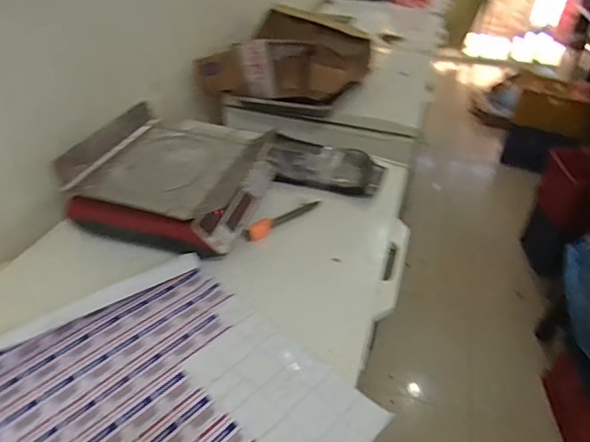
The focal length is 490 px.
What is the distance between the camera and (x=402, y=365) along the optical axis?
199.9 cm

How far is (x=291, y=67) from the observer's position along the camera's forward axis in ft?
4.959

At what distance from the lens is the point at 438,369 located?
74.74 inches

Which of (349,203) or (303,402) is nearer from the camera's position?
(303,402)

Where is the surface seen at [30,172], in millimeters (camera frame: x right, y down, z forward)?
(-481, -89, 876)

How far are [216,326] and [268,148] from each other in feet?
1.850

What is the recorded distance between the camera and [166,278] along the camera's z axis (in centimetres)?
86.4

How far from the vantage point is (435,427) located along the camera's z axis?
1.757 m

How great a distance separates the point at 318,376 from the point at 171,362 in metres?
0.221

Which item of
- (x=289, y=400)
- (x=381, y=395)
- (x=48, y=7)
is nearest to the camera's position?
(x=289, y=400)

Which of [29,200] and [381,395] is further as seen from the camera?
[381,395]

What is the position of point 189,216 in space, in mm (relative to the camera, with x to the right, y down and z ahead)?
(-192, -8, 884)

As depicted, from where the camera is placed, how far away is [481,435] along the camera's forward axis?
167.2cm

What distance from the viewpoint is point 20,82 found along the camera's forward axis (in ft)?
2.669

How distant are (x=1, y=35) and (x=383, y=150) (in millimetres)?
1086

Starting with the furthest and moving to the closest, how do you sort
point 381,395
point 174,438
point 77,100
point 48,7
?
1. point 381,395
2. point 77,100
3. point 48,7
4. point 174,438

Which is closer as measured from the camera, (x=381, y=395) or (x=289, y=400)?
(x=289, y=400)

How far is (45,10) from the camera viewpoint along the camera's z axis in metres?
0.809

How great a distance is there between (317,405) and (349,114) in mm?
1048

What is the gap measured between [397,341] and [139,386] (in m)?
1.497

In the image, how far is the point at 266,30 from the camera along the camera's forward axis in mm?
1778

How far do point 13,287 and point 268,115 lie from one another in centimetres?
98.3

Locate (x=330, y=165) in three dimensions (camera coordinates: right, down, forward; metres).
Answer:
(0.088, -0.139, 1.235)
